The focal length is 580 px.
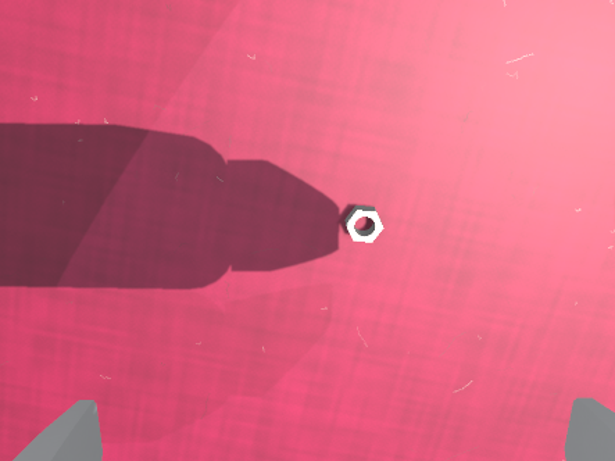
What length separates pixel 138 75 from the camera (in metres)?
0.214

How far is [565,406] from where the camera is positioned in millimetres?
263

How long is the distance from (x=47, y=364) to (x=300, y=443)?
120mm

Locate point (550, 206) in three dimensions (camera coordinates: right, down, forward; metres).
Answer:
(0.096, -0.010, 0.230)

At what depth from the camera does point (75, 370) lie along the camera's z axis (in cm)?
25.9

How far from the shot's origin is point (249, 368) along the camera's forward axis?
10.15 inches

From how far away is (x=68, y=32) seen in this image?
0.686ft

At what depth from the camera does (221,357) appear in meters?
0.256

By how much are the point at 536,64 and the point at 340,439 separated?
0.181 metres

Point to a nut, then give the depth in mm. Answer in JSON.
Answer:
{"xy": [369, 232], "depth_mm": 230}

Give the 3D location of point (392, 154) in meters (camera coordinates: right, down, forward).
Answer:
(0.033, -0.029, 0.224)

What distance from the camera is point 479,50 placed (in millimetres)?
210

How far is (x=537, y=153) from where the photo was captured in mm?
223

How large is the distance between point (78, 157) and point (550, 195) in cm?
18.6
